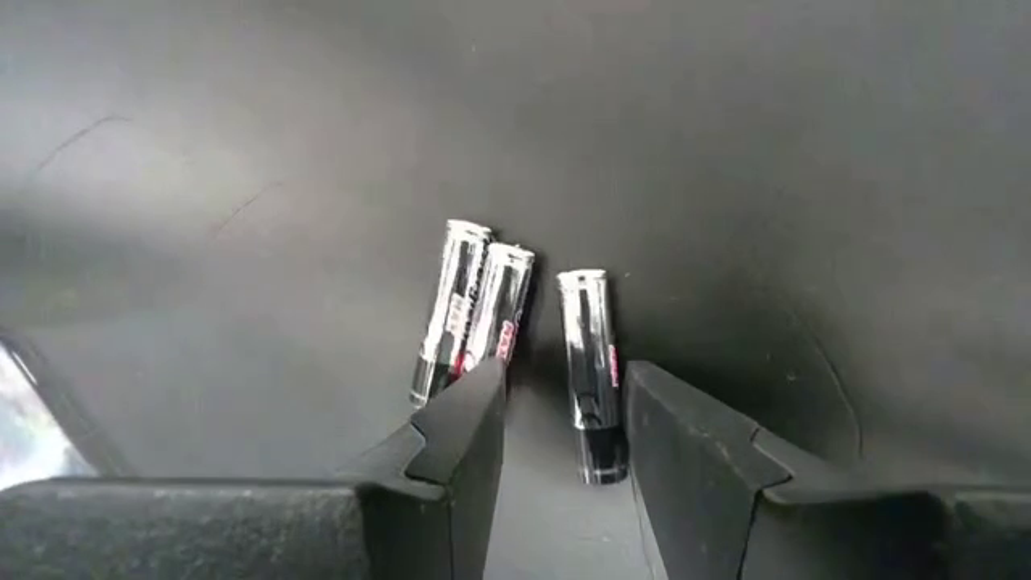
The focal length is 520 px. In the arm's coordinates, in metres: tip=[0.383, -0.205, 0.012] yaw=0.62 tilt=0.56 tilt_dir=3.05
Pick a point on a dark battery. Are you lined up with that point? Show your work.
Dark battery: at (509, 260)
Spot straight below the gripper: (571, 386)
Error right in the picture: about -0.012 m
Error up in the picture: about 0.027 m
Picture right, in the arm's axes = (cos(yaw), sin(yaw)) = (cos(0.62), sin(0.62)) = (0.814, 0.581)
Picture up, in the arm's axes = (-sin(yaw), cos(yaw)) = (-0.581, 0.814)
Move = error right * picture right + error up * picture up = -0.012 * (0.814, 0.581) + 0.027 * (-0.581, 0.814) = (-0.025, 0.015) m
New position = tip + move = (0.383, -0.205) + (-0.025, 0.015) = (0.358, -0.190) m
Distance to move = sqrt((-0.025)^2 + 0.015^2) = 0.029 m
Lined up (within 0.02 m)? 0.029 >= 0.02, so no
